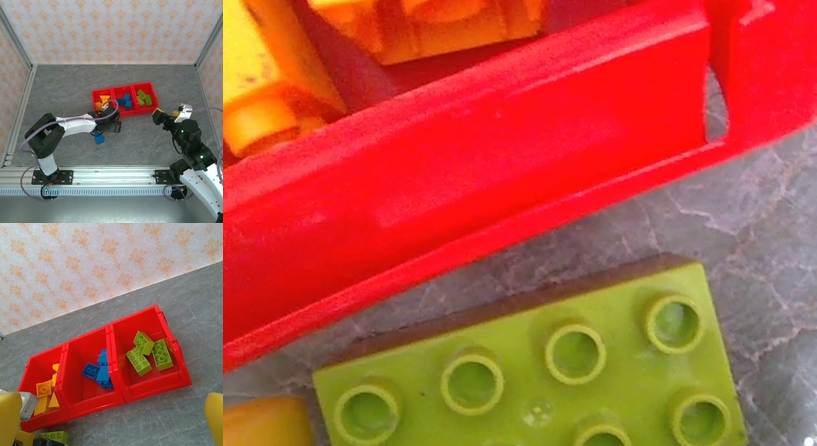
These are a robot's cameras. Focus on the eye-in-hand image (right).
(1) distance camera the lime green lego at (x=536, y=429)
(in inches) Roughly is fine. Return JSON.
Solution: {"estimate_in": 4}
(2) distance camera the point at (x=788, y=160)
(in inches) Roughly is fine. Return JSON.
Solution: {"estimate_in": 4}
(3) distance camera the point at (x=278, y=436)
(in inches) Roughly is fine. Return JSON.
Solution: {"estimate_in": 4}
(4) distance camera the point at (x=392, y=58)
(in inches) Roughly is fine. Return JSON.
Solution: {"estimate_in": 4}
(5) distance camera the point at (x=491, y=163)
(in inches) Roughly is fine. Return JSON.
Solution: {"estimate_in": 3}
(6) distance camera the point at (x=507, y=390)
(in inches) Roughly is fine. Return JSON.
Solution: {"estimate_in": 4}
